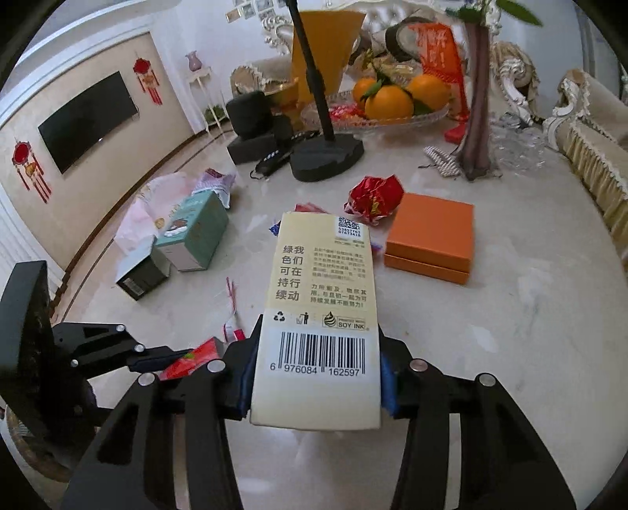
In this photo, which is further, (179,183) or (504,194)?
(179,183)

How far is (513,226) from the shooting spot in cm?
18.6

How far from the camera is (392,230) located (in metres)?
0.184

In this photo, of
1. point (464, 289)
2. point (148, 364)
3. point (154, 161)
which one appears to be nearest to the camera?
point (148, 364)

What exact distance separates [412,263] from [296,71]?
20.38 inches

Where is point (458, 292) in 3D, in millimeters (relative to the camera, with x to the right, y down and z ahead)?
(110, 27, 163)

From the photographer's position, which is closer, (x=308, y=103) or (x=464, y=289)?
(x=464, y=289)

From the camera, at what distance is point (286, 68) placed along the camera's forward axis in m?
1.219

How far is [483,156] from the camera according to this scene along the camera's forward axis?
22.9 cm

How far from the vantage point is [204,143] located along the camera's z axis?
265.6cm

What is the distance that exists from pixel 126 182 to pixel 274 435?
3.361m

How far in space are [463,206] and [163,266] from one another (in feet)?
1.075

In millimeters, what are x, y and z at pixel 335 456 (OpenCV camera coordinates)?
(11, 122, 111)

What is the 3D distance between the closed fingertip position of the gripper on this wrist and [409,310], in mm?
77

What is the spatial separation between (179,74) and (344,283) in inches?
148.69

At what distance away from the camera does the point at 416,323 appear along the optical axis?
0.158 m

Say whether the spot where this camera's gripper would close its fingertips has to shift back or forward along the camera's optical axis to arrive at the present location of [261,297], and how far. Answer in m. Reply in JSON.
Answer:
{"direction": "forward", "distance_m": 0.077}

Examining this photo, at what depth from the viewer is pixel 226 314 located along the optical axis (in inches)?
8.00

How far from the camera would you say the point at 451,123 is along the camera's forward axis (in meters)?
0.367

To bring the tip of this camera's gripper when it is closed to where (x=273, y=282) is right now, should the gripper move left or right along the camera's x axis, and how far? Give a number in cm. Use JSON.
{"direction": "left", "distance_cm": 1.9}

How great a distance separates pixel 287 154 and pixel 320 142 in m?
0.060

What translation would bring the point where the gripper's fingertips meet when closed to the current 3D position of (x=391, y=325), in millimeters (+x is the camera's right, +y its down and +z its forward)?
(52, 12, 33)

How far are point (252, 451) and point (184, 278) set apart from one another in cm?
20.2

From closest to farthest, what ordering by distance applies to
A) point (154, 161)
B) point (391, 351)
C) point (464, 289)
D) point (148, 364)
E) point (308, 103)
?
point (391, 351) → point (148, 364) → point (464, 289) → point (308, 103) → point (154, 161)

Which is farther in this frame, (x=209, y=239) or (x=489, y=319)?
(x=209, y=239)

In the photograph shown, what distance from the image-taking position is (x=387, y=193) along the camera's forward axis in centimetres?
20.9

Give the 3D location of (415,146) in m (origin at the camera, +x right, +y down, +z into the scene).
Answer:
(0.153, -0.176, 0.325)
